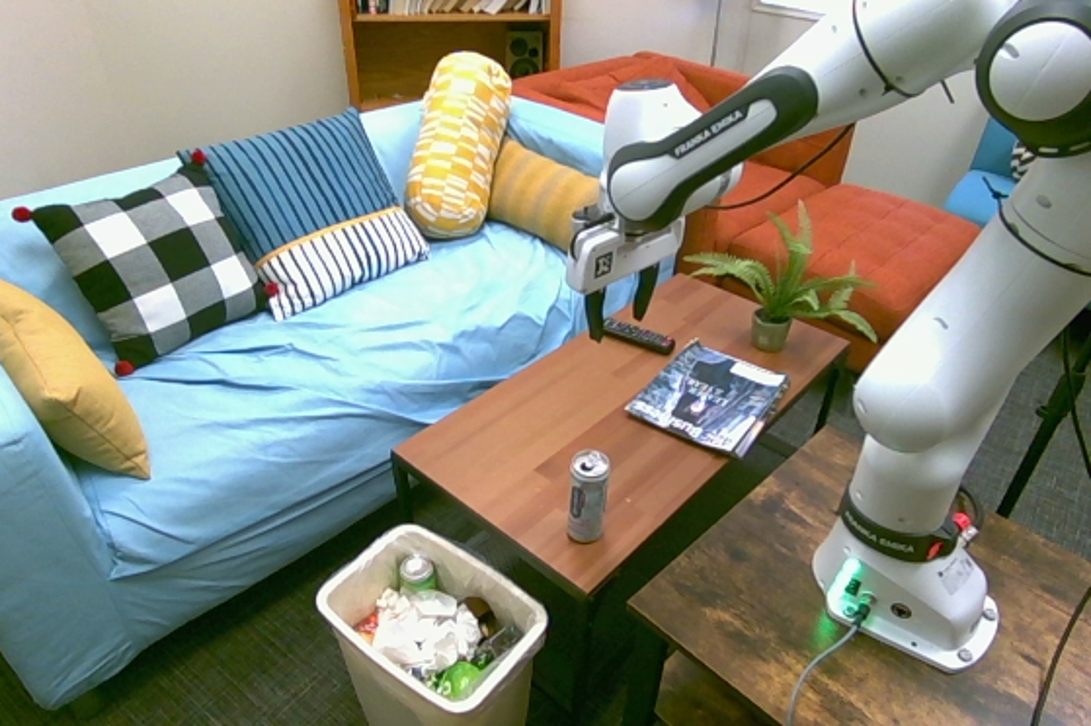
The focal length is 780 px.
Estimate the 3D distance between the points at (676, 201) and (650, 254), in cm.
24.5
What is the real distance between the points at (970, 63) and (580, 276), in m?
0.478
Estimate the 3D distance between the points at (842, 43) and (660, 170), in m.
0.205
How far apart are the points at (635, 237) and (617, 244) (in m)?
0.025
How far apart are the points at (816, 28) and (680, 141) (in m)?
0.159
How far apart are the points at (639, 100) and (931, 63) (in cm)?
32.3
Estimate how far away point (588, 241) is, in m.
0.976
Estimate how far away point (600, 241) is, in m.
0.977
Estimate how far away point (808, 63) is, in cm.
70.9
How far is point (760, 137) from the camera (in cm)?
74.1
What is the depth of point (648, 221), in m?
0.845
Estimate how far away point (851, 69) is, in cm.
69.5
